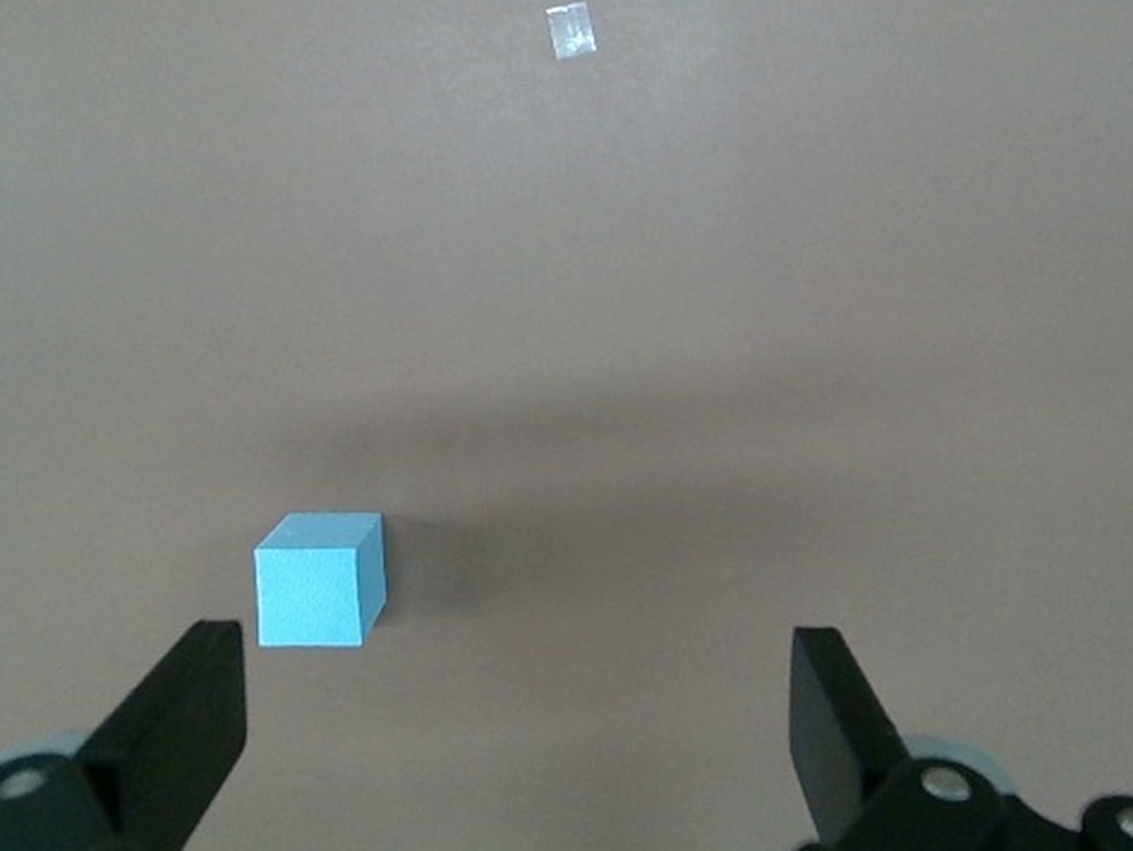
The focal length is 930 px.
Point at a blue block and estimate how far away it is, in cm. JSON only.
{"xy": [319, 569], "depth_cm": 53.0}
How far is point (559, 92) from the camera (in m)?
0.552
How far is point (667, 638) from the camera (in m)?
0.598
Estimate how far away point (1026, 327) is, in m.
0.568
